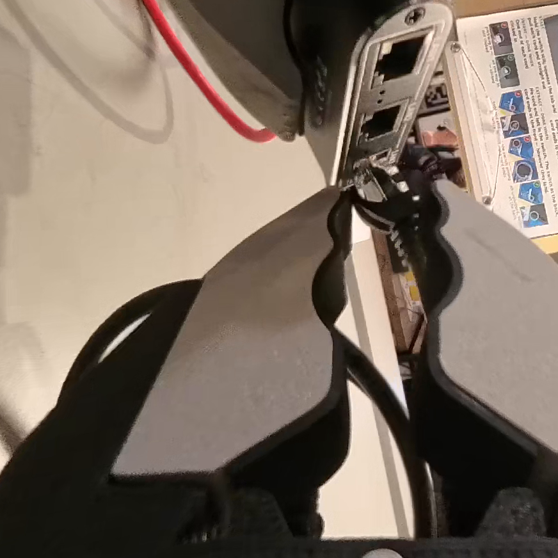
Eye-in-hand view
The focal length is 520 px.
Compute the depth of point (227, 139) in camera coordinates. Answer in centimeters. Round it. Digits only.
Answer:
32
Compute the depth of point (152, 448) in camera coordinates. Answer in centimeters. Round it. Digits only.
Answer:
7
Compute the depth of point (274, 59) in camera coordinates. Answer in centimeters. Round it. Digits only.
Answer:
11
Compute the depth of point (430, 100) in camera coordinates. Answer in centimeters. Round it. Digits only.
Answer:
67
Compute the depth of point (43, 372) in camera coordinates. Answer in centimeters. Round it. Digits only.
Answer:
18
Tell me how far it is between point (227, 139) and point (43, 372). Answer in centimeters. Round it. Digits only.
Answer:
19
